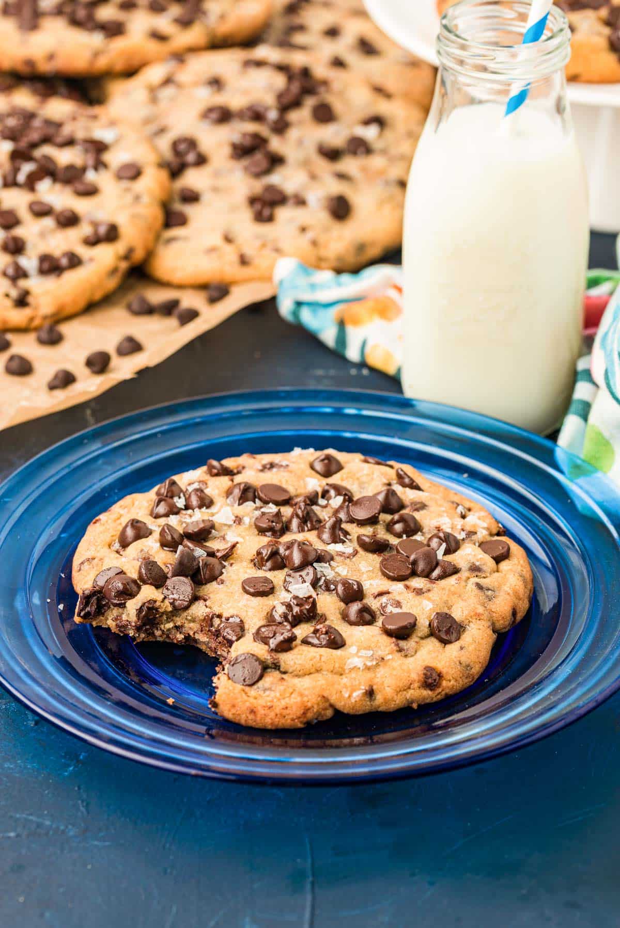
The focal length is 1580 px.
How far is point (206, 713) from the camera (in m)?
0.47
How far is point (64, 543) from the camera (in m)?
0.54
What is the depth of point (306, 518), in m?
0.53
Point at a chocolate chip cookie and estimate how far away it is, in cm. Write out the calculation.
Position in the image: (307, 583)
Edges: (76, 560), (526, 602)
Size in pixels = √((526 - 76)² + (602 - 560)²) = 452 px
True size ≈ 14.3 cm
Distance from the camera = focal length · true size / size in pixels = 1580 · 14.3 / 452 = 50.0 cm
